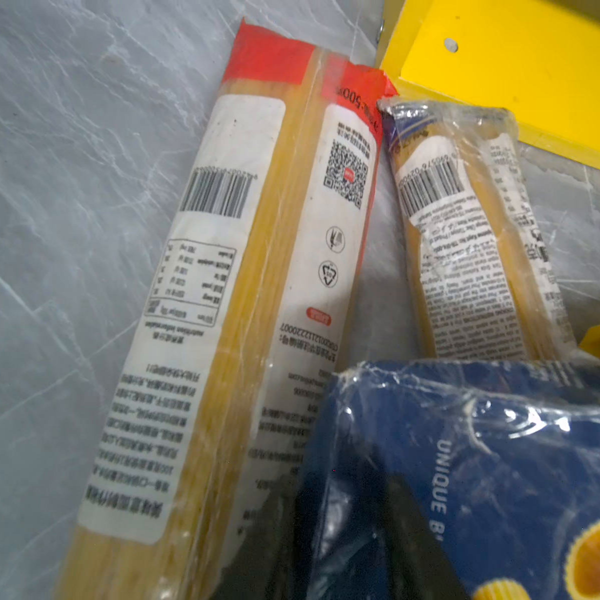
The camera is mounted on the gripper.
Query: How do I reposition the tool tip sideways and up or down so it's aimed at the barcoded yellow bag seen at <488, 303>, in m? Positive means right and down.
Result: [+0.069, -0.019]
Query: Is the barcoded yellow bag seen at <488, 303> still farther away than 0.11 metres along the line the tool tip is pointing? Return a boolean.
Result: False
